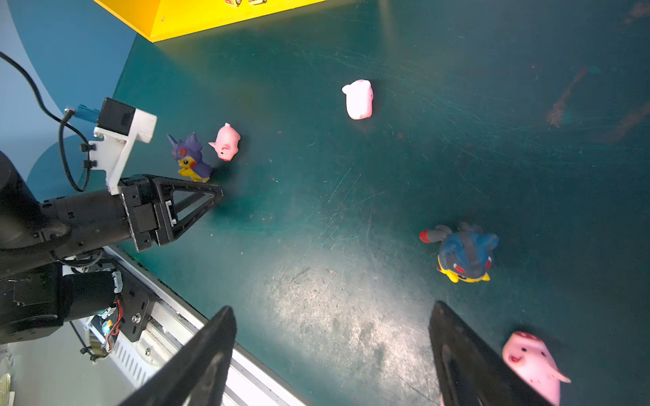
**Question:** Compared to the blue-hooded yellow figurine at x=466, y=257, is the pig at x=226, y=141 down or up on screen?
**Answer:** Up

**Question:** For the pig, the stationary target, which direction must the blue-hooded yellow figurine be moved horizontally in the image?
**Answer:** Left

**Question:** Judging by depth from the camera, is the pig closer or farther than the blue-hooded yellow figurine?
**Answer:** Farther

